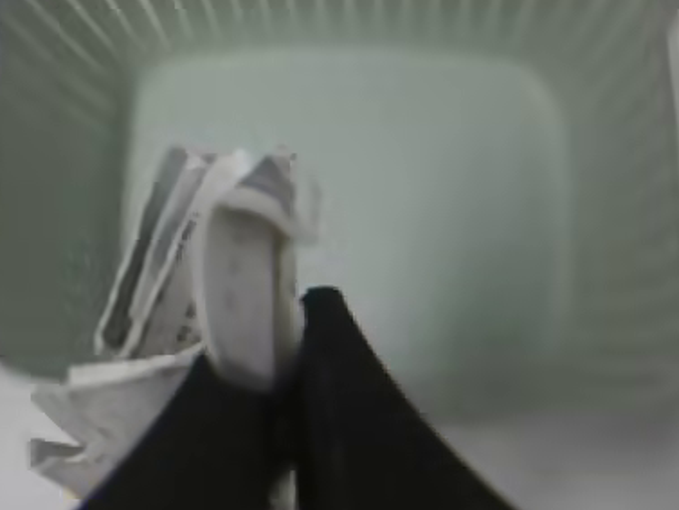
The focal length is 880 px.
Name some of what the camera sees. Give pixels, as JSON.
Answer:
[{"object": "waste paper", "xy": [202, 285]}]

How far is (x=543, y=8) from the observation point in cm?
29.4

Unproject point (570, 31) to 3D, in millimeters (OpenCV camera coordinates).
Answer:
(75, -73, 288)

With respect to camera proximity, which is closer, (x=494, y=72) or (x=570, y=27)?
(x=570, y=27)

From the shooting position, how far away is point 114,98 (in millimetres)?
310

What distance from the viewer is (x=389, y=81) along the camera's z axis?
31.5 centimetres

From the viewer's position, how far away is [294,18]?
0.312 m

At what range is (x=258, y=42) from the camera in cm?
31.7

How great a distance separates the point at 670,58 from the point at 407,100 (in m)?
0.097

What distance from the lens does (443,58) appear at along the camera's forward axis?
0.314m

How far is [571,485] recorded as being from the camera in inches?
11.73

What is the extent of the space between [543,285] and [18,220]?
0.171 m

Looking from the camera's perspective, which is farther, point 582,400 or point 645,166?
point 582,400

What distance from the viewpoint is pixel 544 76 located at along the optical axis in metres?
0.306

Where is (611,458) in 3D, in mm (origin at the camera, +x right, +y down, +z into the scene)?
(87, 65, 299)

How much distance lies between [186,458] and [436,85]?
0.825 ft

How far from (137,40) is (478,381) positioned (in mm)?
168

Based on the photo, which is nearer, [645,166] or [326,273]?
[645,166]
